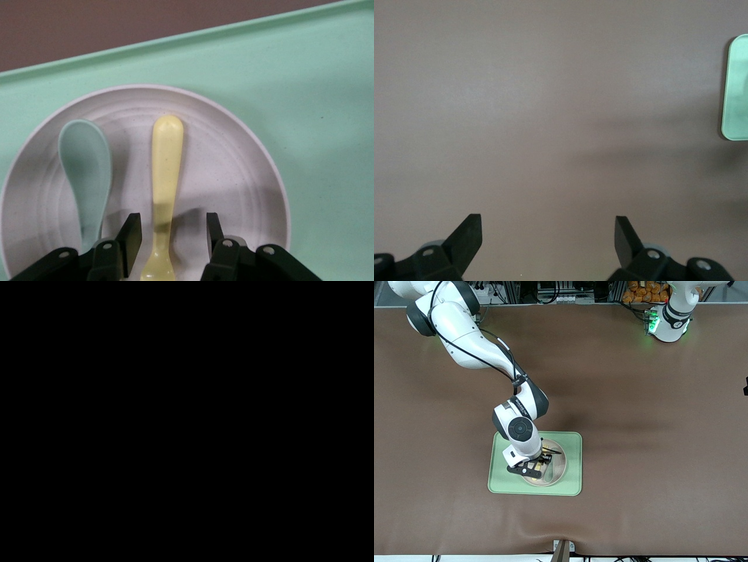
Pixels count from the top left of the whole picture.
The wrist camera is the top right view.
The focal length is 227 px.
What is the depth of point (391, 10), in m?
0.544
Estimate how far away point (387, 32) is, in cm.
55.1
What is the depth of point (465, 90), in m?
0.576
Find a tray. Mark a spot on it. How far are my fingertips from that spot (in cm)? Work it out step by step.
Where the fingertips would meet: at (548, 229), depth ≈ 16.4 cm
Tray: at (737, 87), depth ≈ 58.5 cm
Ahead = object depth − fingertip depth = 58.5 − 16.4 = 42.1 cm
Right of the fingertips ≈ 46.6 cm
Down from the fingertips ≈ -20.5 cm
Straight-line distance = √(ahead² + right² + down²) = √(42.1² + 46.6² + (-20.5)²) = 66.1 cm
